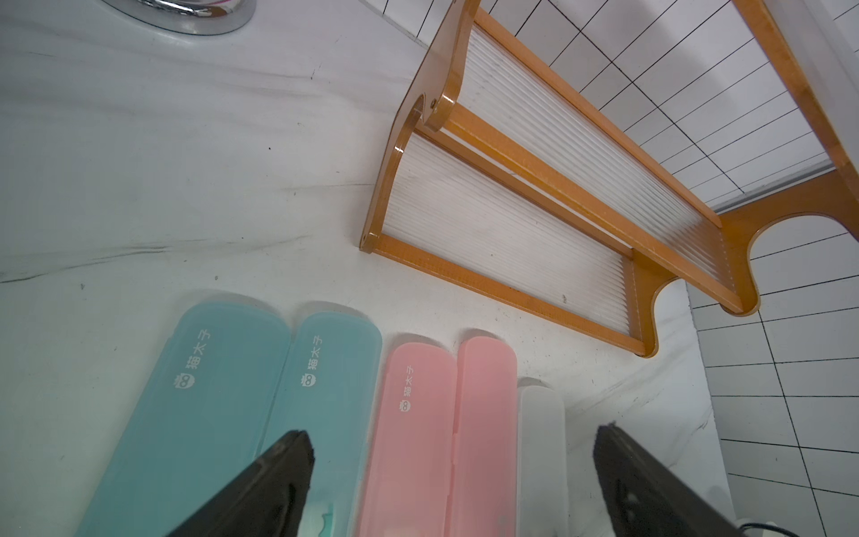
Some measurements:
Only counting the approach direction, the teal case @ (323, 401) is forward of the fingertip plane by 109 mm.
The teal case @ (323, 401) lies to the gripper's left.
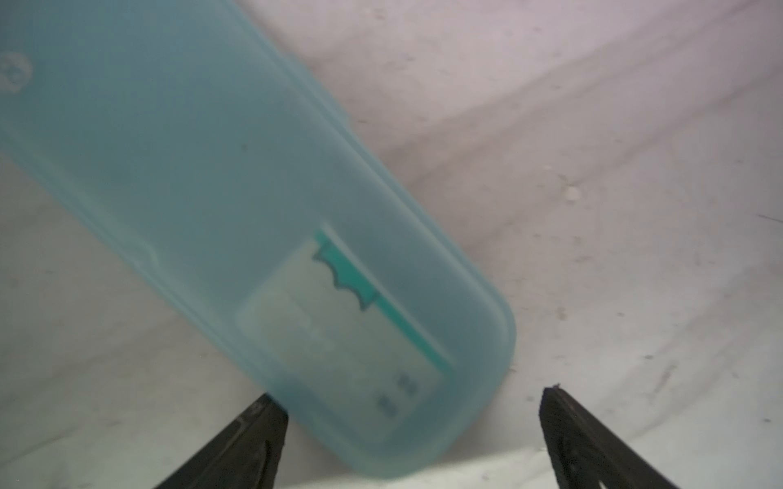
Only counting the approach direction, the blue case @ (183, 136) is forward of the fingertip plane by 33 mm.
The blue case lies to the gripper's left.
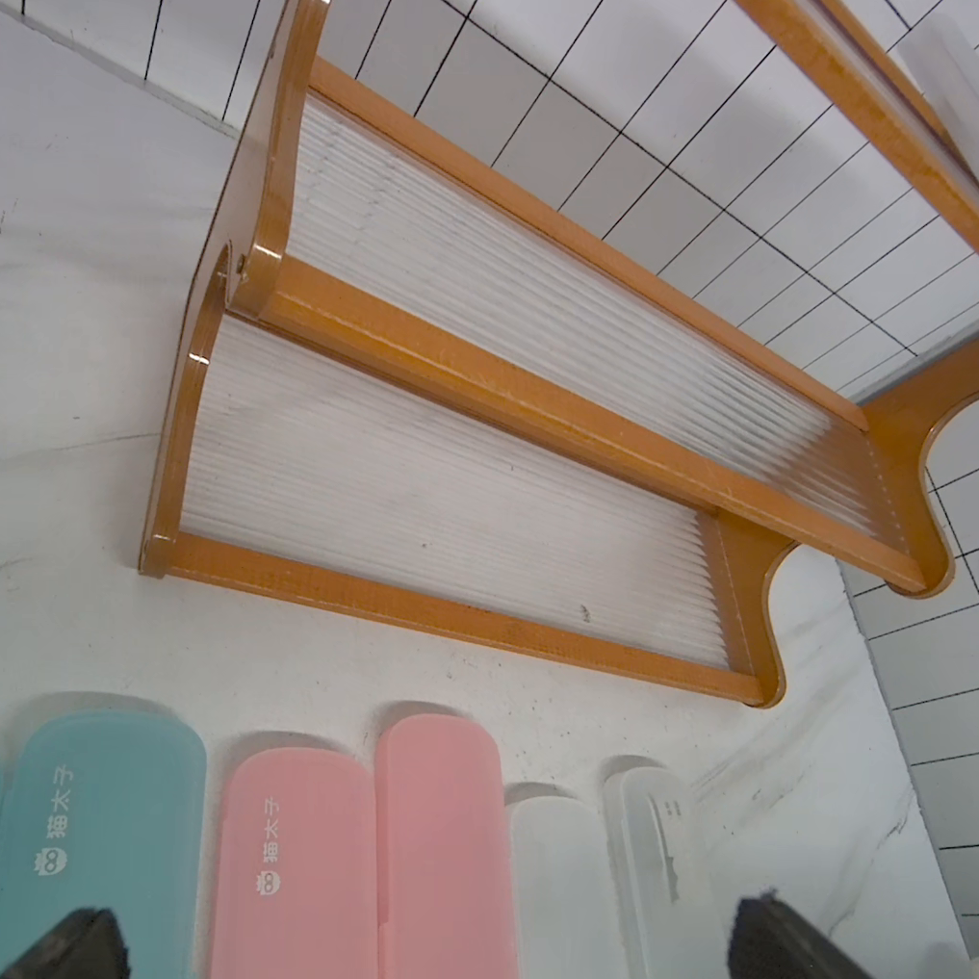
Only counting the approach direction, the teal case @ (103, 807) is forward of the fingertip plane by 127 mm.
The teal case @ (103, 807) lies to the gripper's left.
